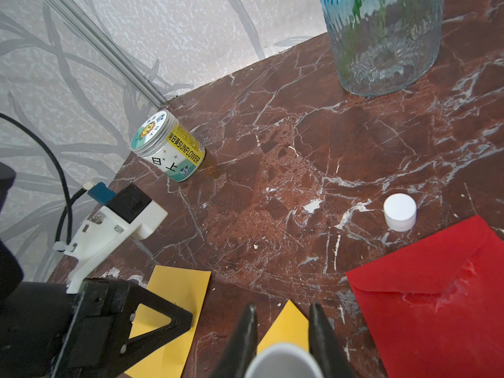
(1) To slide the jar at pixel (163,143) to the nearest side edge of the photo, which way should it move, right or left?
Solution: Left.
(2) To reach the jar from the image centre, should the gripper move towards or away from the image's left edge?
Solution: Towards.
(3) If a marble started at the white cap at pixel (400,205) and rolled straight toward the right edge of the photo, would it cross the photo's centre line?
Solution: No.
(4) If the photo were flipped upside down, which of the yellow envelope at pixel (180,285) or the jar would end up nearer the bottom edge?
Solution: The jar.
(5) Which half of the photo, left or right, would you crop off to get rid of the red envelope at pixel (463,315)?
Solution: Right.
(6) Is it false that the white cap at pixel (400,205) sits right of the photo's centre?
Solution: No.
